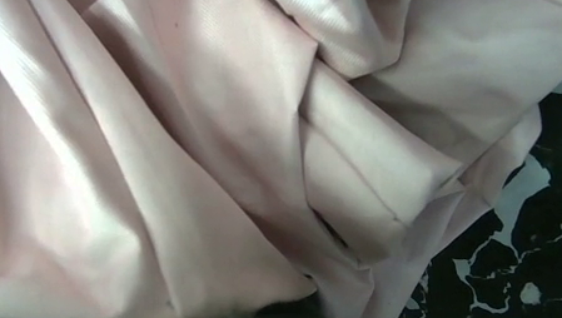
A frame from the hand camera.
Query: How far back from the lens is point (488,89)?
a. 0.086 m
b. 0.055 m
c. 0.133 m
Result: a
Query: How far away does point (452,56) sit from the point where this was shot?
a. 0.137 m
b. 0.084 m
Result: b
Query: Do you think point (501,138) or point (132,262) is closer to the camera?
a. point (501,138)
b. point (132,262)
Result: b
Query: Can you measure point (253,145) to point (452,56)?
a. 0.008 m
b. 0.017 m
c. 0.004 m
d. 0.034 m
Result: d
